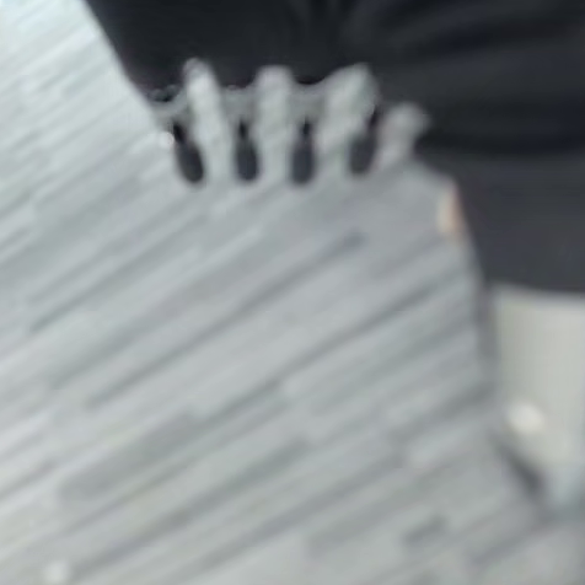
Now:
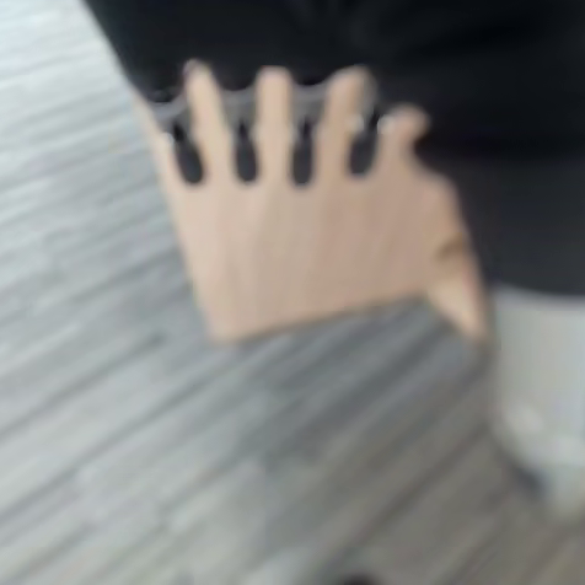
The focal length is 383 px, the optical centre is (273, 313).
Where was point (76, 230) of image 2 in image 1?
hidden
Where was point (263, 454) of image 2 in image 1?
hidden
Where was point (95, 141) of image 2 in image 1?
hidden
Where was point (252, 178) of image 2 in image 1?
on the gripper
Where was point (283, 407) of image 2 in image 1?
hidden
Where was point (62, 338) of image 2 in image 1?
[246, 241]
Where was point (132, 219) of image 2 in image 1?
hidden
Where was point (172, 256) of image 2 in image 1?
hidden
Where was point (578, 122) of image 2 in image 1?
on the gripper
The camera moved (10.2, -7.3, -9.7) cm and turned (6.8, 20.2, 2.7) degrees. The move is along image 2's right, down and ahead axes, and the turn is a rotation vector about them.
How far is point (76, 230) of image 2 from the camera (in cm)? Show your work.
Match in image 1: hidden, so can't triangulate
Depth by eye ≈ 73.4 cm
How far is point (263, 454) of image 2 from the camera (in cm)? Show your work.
Match in image 1: hidden, so can't triangulate
Depth by eye ≈ 50.0 cm
